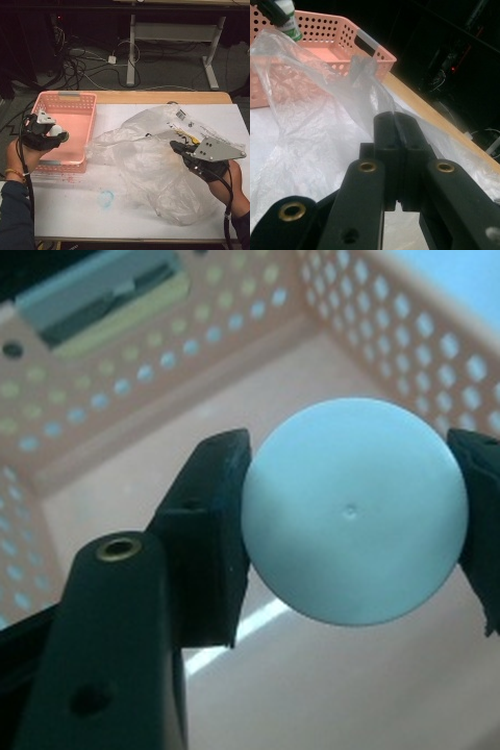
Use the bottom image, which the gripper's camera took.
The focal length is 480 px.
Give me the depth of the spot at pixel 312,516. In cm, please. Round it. 9 centimeters
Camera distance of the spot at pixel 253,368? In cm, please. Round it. 29 centimeters
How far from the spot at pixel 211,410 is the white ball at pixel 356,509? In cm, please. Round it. 21 centimeters
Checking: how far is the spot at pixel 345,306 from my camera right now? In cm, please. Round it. 24 centimeters
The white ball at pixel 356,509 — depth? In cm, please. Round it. 9 centimeters
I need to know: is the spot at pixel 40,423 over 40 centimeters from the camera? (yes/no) no
